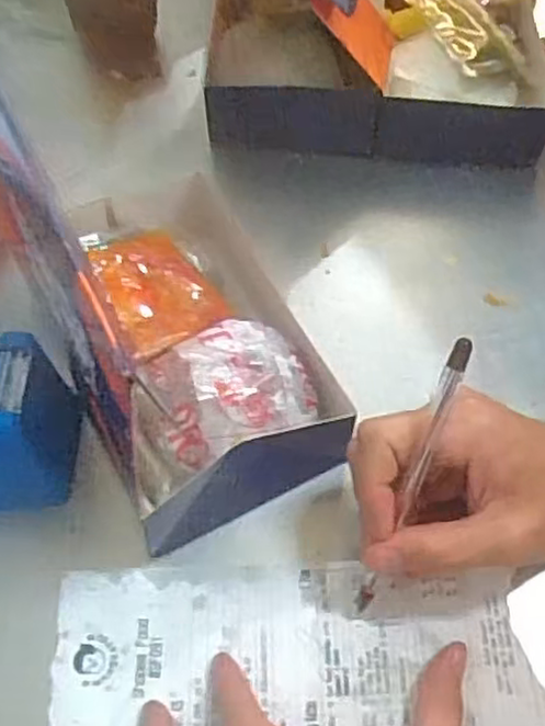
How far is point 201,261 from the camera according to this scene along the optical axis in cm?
42.0

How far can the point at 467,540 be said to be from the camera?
12.52 inches

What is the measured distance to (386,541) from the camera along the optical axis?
1.058 ft

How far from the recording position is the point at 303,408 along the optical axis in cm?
36.3

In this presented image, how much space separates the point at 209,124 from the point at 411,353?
0.198 meters

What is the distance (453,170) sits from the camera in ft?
1.616

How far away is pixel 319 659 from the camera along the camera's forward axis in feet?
1.144

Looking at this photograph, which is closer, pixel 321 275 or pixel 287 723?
pixel 287 723

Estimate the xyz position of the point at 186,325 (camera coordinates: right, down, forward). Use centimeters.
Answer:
(-4.3, -1.9, 39.2)

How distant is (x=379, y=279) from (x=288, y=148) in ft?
0.378

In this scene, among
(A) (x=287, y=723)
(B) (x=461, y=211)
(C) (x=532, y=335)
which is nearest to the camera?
(A) (x=287, y=723)

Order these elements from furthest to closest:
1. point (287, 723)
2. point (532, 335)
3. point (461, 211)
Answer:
point (461, 211), point (532, 335), point (287, 723)

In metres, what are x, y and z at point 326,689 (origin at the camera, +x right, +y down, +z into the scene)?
(0.024, 0.143, 0.343)

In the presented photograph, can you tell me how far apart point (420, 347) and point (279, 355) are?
106 mm

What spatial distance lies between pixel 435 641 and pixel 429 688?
0.089 ft

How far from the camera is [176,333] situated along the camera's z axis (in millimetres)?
388

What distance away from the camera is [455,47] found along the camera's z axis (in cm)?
47.7

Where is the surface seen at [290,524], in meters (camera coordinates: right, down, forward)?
(0.009, 0.079, 0.377)

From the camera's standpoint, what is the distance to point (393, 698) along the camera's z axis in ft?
1.116

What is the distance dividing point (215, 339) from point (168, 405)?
1.53 inches

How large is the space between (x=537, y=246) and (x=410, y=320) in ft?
0.328

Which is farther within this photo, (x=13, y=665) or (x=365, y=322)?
(x=365, y=322)

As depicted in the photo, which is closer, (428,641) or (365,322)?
(428,641)
